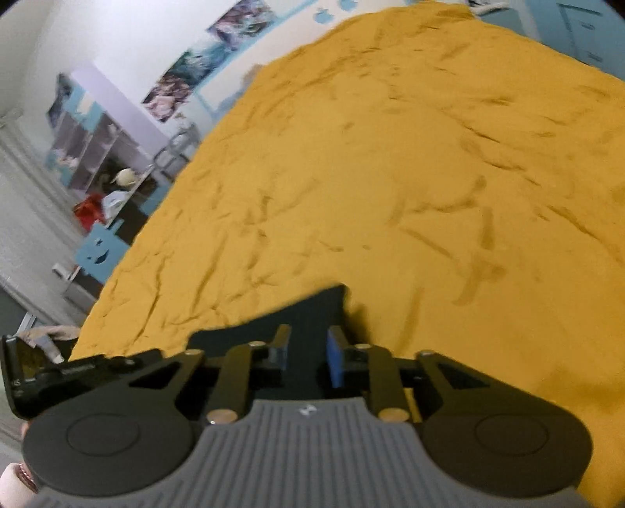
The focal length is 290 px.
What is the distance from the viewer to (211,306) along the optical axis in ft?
1.338

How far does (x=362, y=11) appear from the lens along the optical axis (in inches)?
45.26

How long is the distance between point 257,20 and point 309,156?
1.473m

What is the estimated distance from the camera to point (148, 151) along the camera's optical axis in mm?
1821

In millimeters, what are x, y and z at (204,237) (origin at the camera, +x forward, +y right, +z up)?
(612, -233, 50)

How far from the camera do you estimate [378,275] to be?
0.816 feet

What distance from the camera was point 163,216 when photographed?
37.77 inches

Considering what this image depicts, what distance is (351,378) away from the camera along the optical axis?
86 mm

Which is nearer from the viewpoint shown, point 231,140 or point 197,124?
point 231,140

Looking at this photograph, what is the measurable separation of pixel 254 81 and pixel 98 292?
1863mm

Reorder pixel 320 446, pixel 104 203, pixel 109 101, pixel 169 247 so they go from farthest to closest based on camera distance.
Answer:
pixel 104 203
pixel 109 101
pixel 169 247
pixel 320 446

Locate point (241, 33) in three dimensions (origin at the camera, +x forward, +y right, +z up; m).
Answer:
(1.357, -0.428, 1.386)

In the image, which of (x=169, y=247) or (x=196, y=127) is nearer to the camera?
(x=169, y=247)

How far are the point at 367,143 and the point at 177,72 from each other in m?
1.880

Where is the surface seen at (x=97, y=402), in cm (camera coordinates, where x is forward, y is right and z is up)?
(5.0, -5.2, -3.4)

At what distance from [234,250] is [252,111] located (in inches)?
37.25

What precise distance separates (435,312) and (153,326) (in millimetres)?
506

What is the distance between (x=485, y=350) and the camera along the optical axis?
0.143 meters

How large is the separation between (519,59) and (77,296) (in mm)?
2831

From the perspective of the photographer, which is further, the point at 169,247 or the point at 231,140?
the point at 231,140

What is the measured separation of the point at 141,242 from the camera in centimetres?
89.9

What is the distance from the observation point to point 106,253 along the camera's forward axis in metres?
1.669

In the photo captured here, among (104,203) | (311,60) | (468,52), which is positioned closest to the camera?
(468,52)
